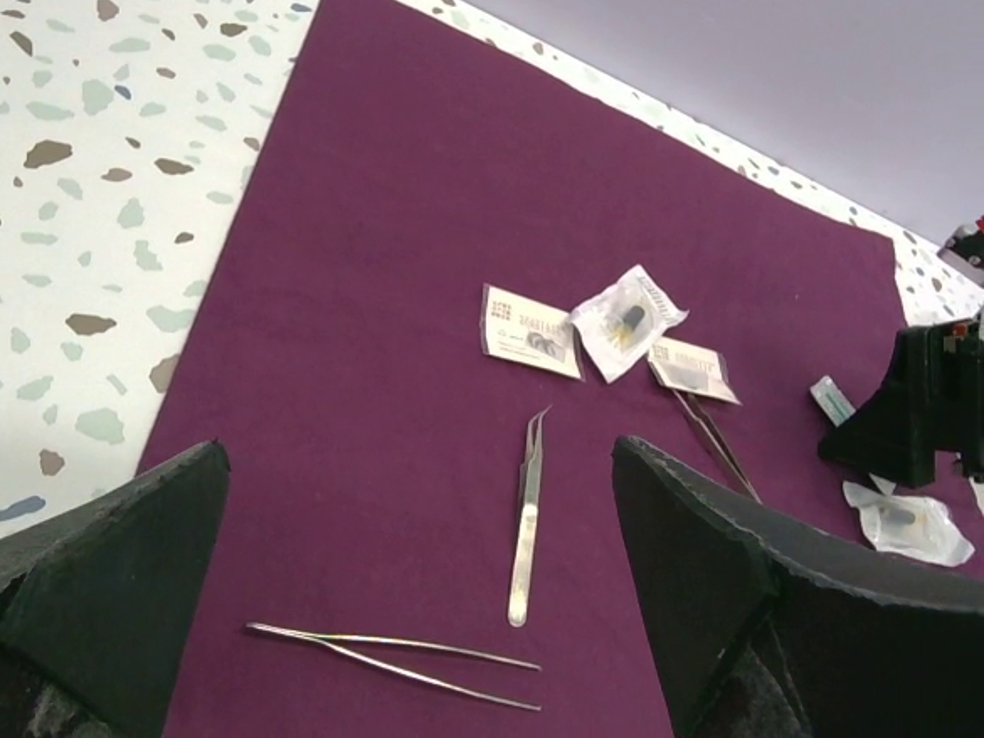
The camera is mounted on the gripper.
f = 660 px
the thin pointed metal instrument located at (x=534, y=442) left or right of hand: Right.
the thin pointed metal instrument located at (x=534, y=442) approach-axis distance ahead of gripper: 0.12 meters.
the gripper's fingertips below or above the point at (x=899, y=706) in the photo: Above.
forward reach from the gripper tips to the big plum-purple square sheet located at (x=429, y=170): 0.30 meters.
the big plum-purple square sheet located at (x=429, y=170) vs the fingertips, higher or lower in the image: Higher.
